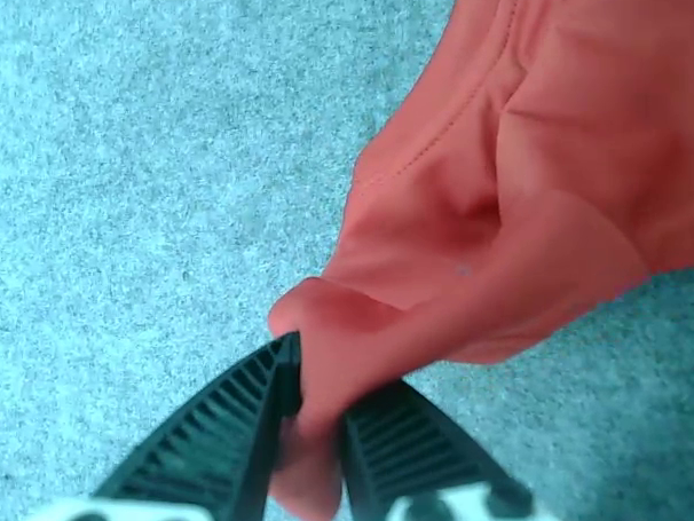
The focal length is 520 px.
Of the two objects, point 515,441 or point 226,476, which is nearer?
point 226,476

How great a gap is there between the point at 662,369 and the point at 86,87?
279 millimetres

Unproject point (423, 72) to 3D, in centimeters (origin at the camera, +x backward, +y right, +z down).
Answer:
(-18.4, 2.7, -6.7)

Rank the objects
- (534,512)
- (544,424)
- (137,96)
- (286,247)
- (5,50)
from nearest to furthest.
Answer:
(534,512) → (544,424) → (286,247) → (137,96) → (5,50)

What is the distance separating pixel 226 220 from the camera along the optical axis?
0.233 metres

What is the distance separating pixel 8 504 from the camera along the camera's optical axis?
0.924 ft

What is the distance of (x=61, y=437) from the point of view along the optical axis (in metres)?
0.268

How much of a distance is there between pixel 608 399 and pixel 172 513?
0.160 meters

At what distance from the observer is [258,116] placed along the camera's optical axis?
0.742 feet

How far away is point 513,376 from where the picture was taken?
0.193 m

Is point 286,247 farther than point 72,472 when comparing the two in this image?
No

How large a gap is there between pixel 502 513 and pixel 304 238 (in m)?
0.159

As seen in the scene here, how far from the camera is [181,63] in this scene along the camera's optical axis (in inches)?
9.37

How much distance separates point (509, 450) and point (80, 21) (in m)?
0.279

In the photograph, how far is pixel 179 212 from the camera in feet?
0.791

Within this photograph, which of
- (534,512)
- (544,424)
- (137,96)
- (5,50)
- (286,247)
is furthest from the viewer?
(5,50)

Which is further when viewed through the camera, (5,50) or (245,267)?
(5,50)

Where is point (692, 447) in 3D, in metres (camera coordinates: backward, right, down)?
(-0.175, 0.116, 0.063)

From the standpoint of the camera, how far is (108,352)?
257 mm

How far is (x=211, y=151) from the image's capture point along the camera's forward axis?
0.235 m

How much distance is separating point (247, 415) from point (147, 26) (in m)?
0.215

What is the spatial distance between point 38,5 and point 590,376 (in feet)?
1.027

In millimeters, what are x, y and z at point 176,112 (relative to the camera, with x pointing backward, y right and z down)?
(-240, -79, -69)
